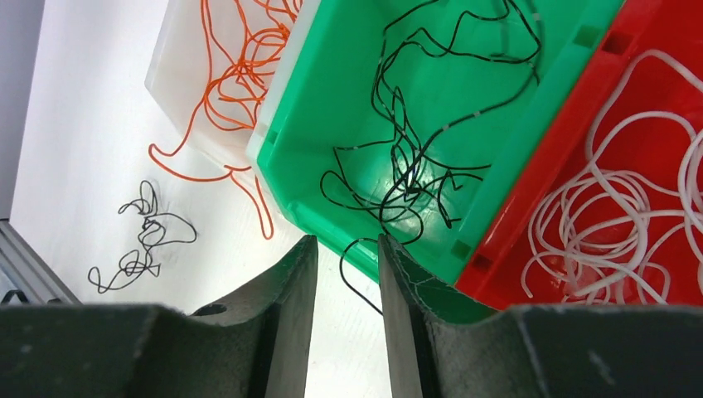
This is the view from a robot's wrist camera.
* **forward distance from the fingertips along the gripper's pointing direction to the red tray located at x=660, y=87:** 63 millimeters.
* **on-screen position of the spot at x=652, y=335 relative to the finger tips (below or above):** Below.
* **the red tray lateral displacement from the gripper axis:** Right by 146 millimeters.
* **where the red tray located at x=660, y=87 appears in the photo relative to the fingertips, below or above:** Above.
